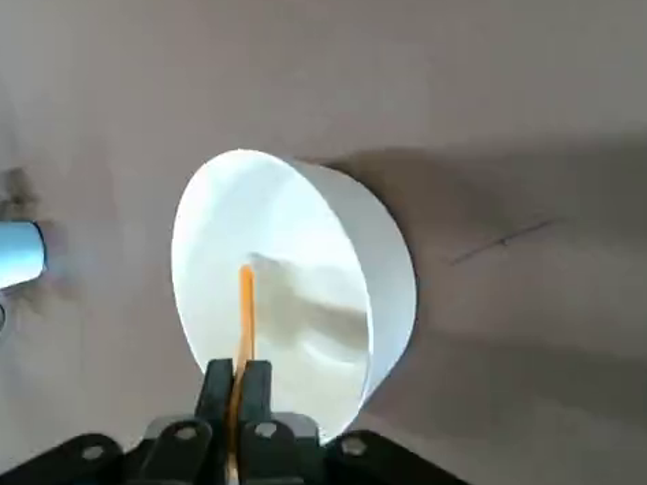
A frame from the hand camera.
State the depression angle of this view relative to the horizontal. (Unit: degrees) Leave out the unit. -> 46
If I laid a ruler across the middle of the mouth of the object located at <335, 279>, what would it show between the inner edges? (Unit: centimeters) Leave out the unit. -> 10
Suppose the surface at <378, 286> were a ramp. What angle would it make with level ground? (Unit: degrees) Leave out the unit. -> 81
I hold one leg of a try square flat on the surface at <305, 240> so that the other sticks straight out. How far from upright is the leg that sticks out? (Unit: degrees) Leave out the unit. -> 6
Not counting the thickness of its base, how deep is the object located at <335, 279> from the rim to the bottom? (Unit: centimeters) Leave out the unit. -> 3
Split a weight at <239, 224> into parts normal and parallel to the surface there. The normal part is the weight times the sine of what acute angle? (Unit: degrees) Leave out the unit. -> 46
